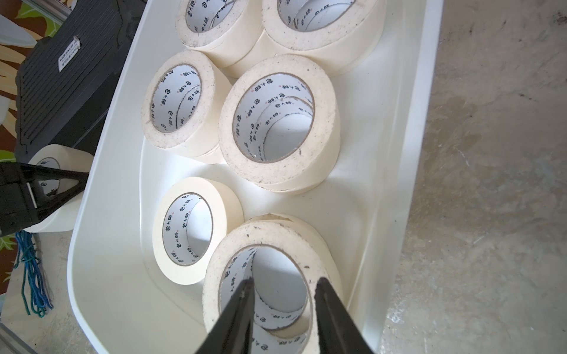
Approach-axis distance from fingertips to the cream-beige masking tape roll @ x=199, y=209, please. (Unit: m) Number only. 0.169
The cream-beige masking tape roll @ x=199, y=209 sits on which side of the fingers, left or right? left
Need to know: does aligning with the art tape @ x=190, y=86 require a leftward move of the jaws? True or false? True
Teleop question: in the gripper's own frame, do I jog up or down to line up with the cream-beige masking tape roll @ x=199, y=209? down
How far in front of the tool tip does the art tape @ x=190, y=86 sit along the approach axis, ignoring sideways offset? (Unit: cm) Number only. 23.1
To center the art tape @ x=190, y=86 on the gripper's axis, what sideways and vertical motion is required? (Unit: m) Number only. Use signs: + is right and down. [-0.128, -0.069]
